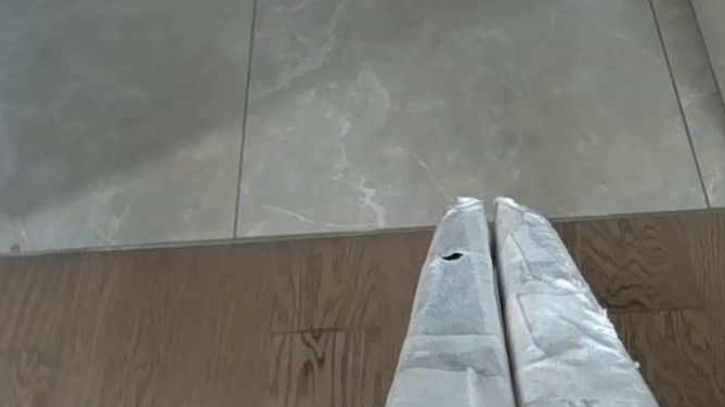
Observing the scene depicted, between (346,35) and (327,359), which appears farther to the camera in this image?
(346,35)

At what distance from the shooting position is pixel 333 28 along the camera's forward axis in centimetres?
110.1

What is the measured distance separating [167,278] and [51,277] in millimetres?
144

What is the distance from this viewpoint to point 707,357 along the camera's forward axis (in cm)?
75.9

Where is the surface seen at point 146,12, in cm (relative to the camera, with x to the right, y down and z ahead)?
(-33.2, -29.5, 115.8)

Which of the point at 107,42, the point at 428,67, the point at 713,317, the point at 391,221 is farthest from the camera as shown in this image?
the point at 107,42

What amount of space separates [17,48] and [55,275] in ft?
1.39

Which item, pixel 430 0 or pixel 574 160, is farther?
pixel 430 0

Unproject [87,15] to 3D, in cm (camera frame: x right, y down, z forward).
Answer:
(-42.4, -29.0, 116.5)

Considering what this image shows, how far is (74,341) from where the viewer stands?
84.5 cm

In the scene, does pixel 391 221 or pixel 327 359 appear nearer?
pixel 327 359

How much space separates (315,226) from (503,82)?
1.132ft

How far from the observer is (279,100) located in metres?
1.03

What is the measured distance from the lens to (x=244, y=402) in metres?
0.79

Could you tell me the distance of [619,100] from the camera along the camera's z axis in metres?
0.97

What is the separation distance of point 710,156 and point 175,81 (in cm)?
75.8

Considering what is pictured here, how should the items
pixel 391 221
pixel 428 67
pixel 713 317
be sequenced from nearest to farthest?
pixel 713 317, pixel 391 221, pixel 428 67

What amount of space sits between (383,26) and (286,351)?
1.748 ft

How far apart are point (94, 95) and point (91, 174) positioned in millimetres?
145

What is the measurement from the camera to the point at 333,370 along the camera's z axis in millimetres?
798

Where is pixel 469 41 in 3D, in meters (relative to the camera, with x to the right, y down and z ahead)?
(0.162, -0.239, 1.058)

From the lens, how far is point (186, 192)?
0.96 m

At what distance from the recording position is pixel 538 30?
105.8 centimetres
